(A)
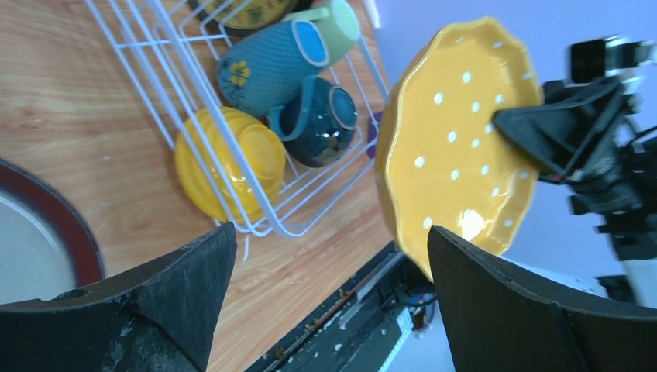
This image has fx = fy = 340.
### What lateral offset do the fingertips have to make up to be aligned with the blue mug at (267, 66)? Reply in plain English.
The lateral move that lines the hand up with the blue mug at (267, 66) is 6 centimetres left.

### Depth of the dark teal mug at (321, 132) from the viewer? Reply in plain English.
The camera depth at the dark teal mug at (321, 132) is 40 centimetres.

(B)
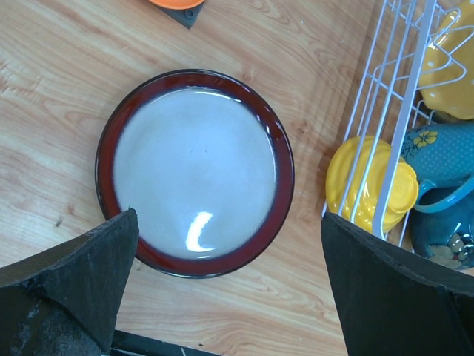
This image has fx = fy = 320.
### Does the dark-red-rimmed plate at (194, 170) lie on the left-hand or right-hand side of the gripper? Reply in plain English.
With the gripper as reference, the dark-red-rimmed plate at (194, 170) sits to the left.

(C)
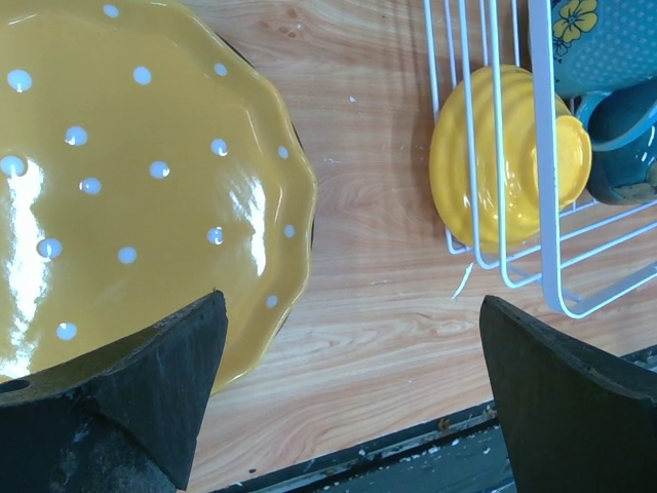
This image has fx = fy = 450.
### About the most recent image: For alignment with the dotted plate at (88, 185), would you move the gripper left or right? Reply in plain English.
Relative to the gripper, the dotted plate at (88, 185) is on the left.

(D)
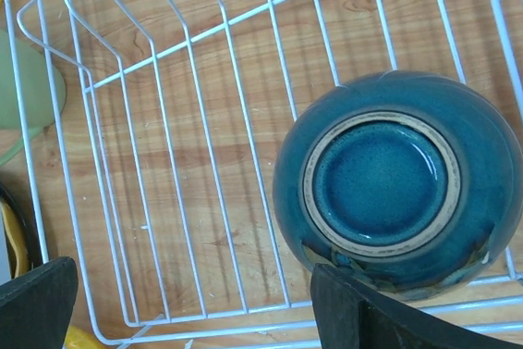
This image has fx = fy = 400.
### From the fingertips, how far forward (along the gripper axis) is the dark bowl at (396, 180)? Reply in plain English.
Moving straight along its axis, the tool tip reaches the level of the dark bowl at (396, 180) after 3 centimetres.

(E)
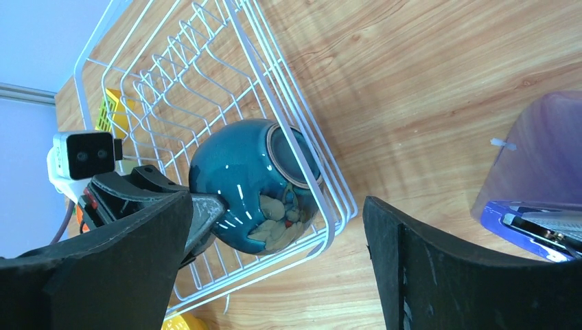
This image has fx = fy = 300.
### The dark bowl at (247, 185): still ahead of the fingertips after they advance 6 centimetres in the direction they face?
No.

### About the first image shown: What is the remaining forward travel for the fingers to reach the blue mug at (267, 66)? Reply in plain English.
Looking down the gripper's axis, the fingertips are behind the blue mug at (267, 66) by 22 centimetres.

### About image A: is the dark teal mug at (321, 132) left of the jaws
Yes.

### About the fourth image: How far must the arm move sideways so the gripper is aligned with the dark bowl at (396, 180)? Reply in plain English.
Seen from the wrist camera, the dark bowl at (396, 180) is offset from the fingertips by 8 centimetres right.

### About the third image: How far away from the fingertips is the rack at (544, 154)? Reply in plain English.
The gap from the gripper tips to the rack at (544, 154) is around 12 centimetres.

